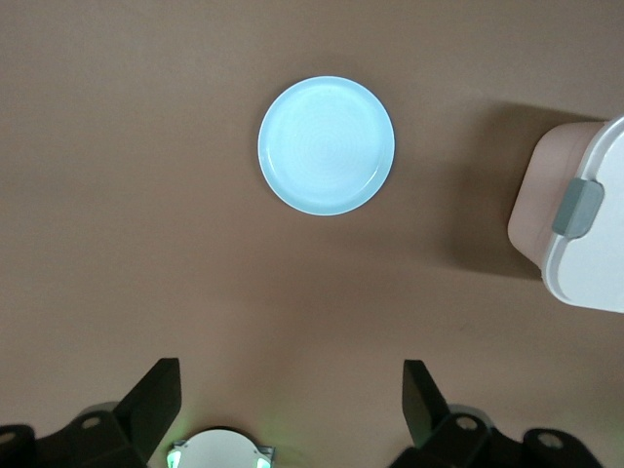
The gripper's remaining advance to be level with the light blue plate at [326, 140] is 37.5cm.
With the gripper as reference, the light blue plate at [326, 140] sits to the right.
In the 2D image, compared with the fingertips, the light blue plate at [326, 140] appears higher.
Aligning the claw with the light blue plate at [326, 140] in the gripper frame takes 2.5cm right and 16.5cm up.
